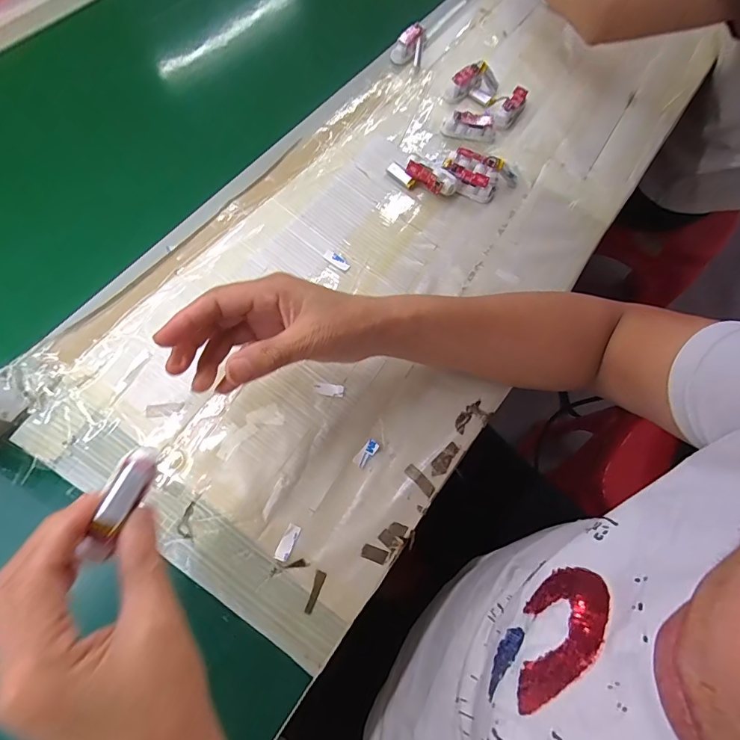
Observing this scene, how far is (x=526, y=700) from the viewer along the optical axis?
0.825ft

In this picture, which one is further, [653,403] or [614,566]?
[653,403]

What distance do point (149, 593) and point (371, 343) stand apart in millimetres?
200

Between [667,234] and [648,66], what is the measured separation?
0.375 metres

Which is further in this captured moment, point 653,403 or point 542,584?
point 653,403

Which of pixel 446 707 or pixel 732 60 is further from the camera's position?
pixel 732 60

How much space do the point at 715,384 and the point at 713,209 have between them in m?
0.698

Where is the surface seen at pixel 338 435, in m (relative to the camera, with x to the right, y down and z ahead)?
(-0.026, 0.055, 0.371)

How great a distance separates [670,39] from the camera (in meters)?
0.531

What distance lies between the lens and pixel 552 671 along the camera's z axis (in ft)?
0.825

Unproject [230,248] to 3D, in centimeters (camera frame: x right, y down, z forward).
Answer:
(-13.3, -11.5, 41.8)

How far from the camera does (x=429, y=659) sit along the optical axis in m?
0.391

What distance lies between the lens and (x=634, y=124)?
53.7 cm

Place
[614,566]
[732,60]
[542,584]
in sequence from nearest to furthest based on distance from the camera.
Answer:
[614,566] < [542,584] < [732,60]

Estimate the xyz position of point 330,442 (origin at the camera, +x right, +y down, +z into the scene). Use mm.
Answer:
(-33, 60, 368)

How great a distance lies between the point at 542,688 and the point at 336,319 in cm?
24.8

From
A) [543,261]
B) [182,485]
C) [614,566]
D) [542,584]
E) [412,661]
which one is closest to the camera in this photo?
[614,566]

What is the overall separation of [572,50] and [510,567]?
0.651m

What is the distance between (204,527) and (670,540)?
12.35 inches

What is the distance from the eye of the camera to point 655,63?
23.08 inches

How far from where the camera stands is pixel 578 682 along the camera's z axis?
0.782 ft

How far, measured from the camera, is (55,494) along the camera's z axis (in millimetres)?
334

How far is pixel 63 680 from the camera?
0.576 feet
